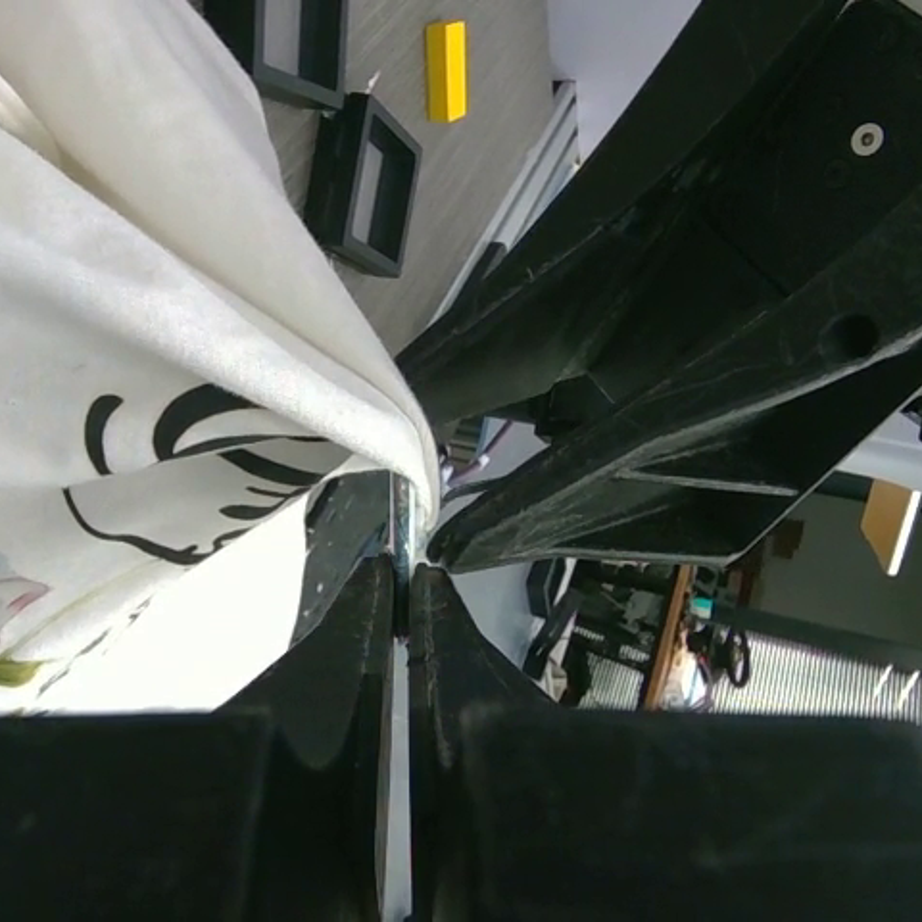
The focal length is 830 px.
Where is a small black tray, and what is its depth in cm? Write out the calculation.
Position in the image: (365, 154)
Edge pixels: (349, 261), (376, 98)
Size in the image = sqrt((376 - 349)^2 + (261 - 98)^2) = 165 px
Real size: about 7.4 cm
Depth = focal length * real size / size in the image = 830 * 7.4 / 165 = 37.2 cm
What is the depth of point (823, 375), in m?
0.142
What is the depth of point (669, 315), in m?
0.190
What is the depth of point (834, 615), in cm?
437.8
